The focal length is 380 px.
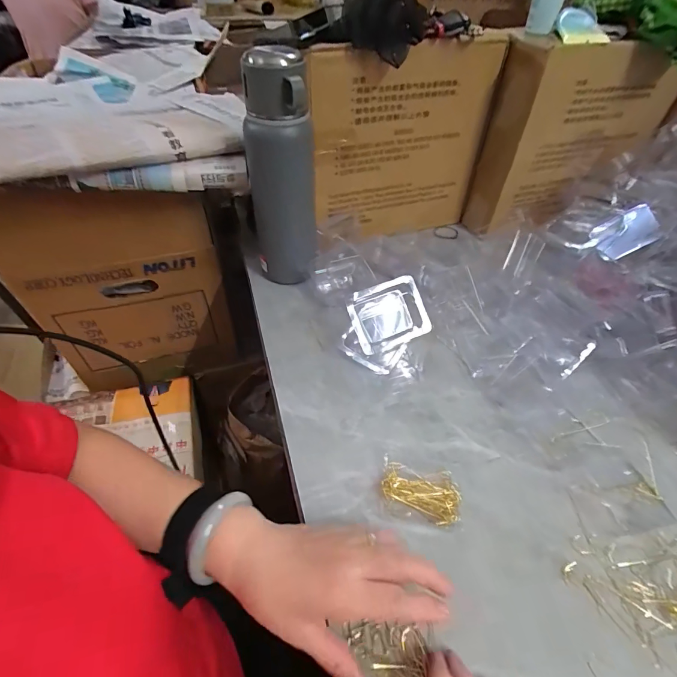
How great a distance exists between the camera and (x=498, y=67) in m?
0.526

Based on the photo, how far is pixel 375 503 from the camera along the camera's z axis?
1.146 ft

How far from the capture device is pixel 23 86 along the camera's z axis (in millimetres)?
712

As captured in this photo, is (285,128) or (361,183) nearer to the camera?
(285,128)

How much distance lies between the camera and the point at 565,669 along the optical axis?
274 mm

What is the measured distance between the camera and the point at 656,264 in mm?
527

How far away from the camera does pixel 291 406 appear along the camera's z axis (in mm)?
425

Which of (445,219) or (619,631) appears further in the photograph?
(445,219)

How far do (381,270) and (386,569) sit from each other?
1.344 feet

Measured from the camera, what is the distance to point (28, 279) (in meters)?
0.597

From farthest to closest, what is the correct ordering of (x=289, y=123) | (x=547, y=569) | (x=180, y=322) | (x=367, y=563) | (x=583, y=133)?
(x=180, y=322) → (x=583, y=133) → (x=289, y=123) → (x=547, y=569) → (x=367, y=563)

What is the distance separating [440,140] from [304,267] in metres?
0.286

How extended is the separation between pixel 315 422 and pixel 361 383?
76mm

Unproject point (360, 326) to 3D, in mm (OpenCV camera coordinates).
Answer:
(27, -15, 471)

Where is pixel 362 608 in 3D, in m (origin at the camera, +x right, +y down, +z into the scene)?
(0.016, 0.178, 0.250)

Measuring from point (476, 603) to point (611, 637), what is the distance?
100 millimetres

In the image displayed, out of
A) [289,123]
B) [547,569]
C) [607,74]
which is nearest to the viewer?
[547,569]

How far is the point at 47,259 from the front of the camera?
587mm

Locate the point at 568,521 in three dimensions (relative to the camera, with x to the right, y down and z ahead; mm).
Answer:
(210, 168, 346)

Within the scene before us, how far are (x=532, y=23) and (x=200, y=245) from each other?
0.582 meters

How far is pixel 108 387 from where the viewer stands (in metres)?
0.801

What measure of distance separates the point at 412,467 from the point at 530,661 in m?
0.162

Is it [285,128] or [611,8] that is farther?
[611,8]
